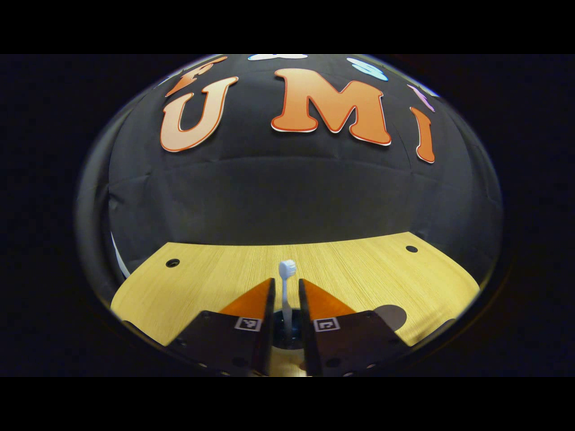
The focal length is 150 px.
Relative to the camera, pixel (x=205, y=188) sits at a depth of 40.3cm.
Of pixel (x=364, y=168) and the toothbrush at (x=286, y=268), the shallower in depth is the toothbrush at (x=286, y=268).
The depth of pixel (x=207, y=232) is 47.5cm.
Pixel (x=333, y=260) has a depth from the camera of 41.4cm.
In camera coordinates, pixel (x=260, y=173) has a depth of 39.5cm.
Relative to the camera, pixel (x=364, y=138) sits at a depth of 33.9cm.
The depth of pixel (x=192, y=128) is 29.5cm.
